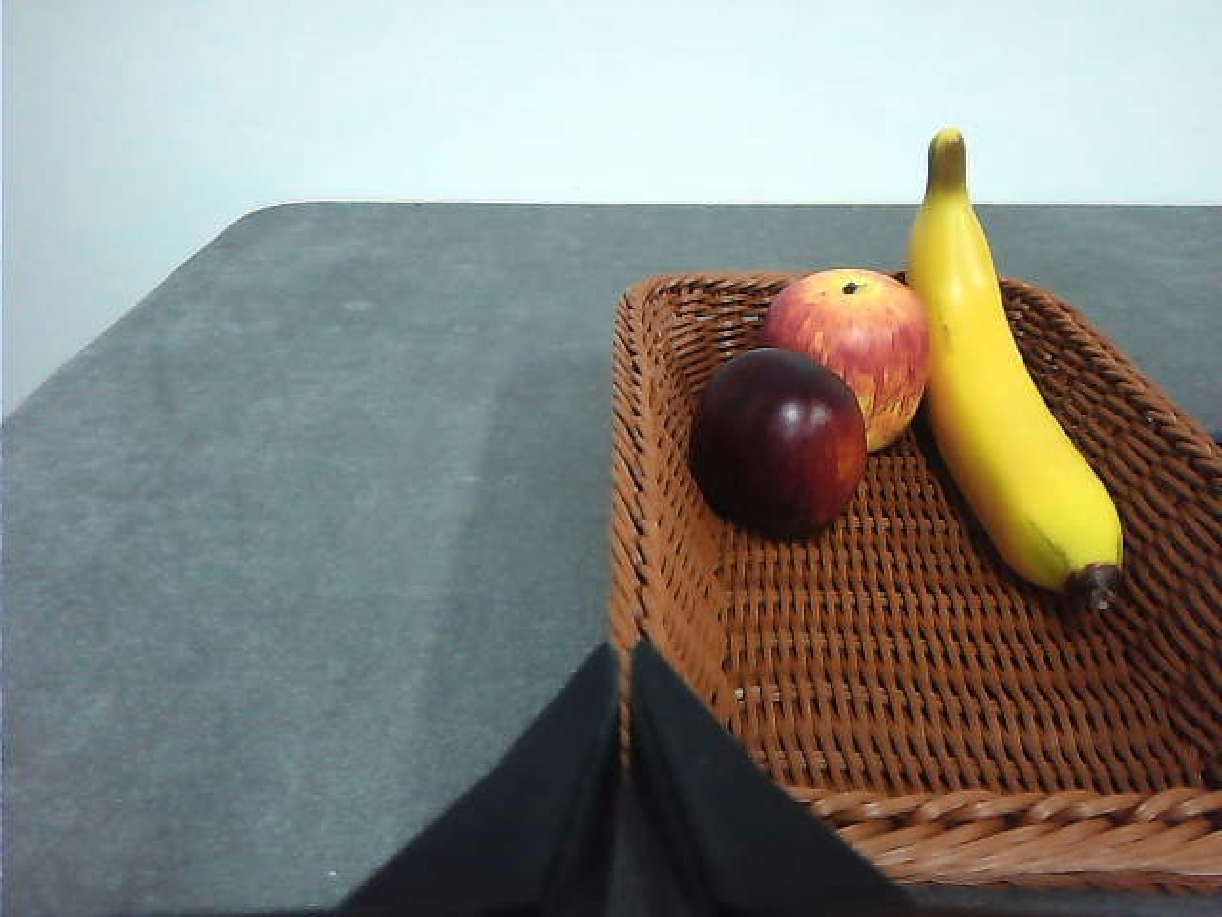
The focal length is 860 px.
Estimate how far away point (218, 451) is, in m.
0.38
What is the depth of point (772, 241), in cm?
63.3
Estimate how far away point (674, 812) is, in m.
0.08
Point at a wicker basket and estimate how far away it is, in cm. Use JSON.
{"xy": [986, 734], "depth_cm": 25.0}
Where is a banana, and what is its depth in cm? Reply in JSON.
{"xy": [1041, 505], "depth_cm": 28.5}
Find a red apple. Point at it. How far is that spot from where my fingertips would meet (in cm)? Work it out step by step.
Where the fingertips would meet: at (632, 668), depth ≈ 12.3 cm
Red apple: at (854, 319), depth ≈ 33.1 cm
Forward = object depth - fingertip depth = 33.1 - 12.3 = 20.8 cm
Right of the fingertips ≈ 8.6 cm
Down from the fingertips ≈ -8.3 cm
Total distance = √(forward² + right² + down²) = √(20.8² + 8.6² + (-8.3)²) = 24.0 cm
